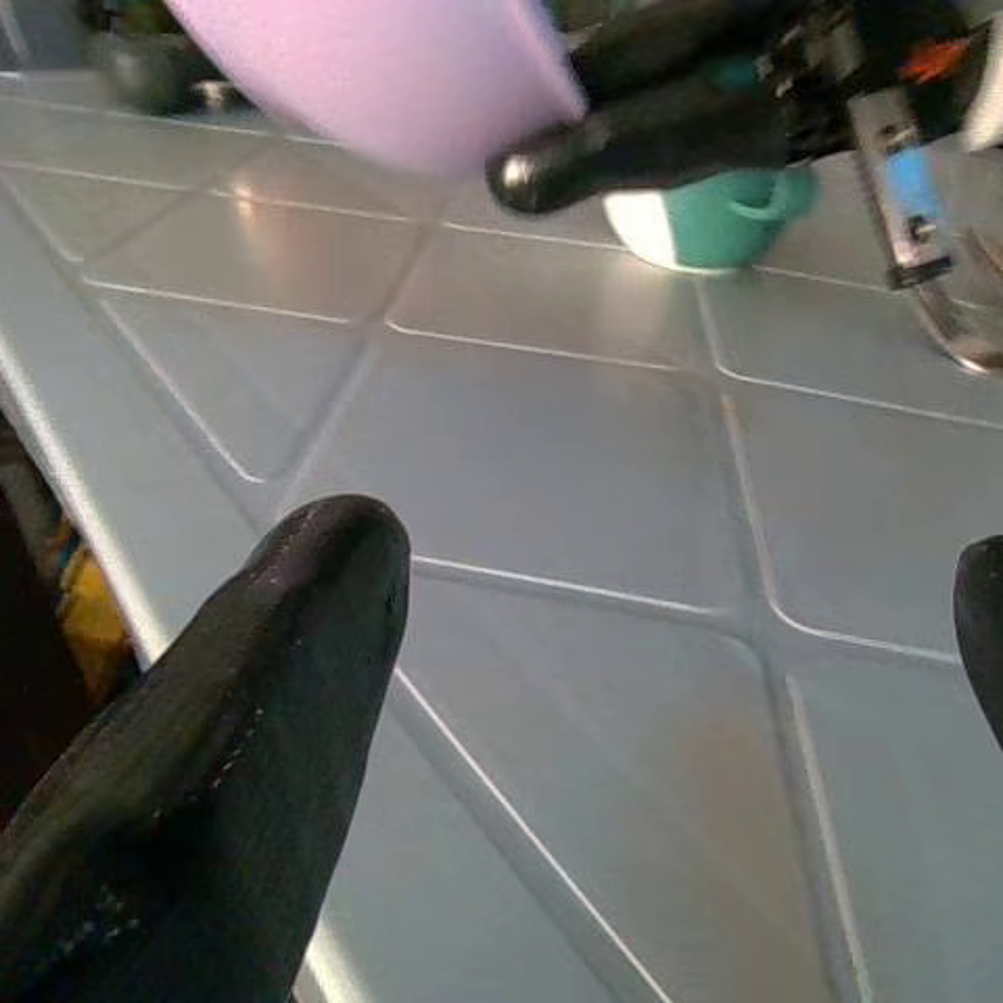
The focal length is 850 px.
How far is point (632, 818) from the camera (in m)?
0.127
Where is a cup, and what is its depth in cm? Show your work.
Pixel: (717, 224)
Edges: (623, 240), (812, 206)
Size in pixels = sqrt((812 - 623)**2 + (240 - 206)**2) = 192 px
True size ~ 7.2 cm
Depth = focal length * true size / size in pixels = 850 * 7.2 / 192 = 31.9 cm
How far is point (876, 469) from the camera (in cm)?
21.7
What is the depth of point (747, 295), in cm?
30.6
